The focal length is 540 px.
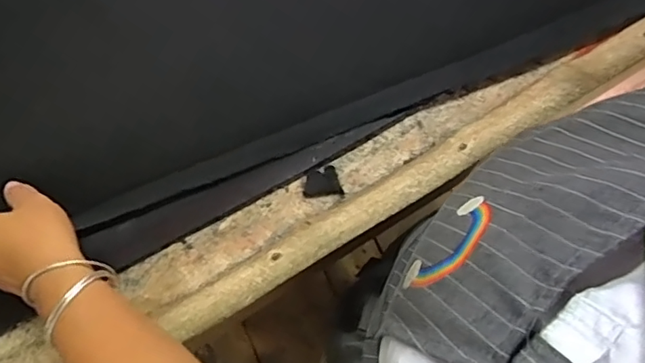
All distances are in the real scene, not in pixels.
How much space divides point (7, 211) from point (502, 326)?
0.41 metres

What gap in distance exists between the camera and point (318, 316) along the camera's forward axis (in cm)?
139.3

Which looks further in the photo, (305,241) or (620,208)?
(305,241)

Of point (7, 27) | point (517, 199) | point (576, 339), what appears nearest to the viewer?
point (576, 339)

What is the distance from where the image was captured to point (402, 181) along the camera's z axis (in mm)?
499

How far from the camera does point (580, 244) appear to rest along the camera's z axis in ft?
0.76

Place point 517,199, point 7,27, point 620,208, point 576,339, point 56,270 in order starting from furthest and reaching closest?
point 7,27
point 56,270
point 517,199
point 620,208
point 576,339

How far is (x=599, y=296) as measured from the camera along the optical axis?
0.699 feet

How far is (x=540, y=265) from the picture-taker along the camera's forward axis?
237 mm

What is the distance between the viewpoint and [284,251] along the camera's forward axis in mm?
470

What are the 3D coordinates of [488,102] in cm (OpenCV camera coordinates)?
(17.2, -8.2, 55.8)

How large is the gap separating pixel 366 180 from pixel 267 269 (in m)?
0.14

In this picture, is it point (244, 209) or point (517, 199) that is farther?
point (244, 209)

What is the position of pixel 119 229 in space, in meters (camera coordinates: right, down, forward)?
(-0.195, 0.046, 0.519)

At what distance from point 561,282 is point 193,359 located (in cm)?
27.4

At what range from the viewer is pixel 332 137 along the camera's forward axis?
54.3 centimetres

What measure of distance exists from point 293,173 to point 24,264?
241mm

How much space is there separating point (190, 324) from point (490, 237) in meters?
0.28

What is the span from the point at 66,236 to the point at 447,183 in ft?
1.07

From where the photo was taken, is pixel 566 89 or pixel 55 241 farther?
pixel 566 89

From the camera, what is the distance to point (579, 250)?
228 millimetres

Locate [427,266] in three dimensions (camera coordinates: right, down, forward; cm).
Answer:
(5.6, 4.5, 28.8)

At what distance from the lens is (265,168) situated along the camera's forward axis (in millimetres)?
530
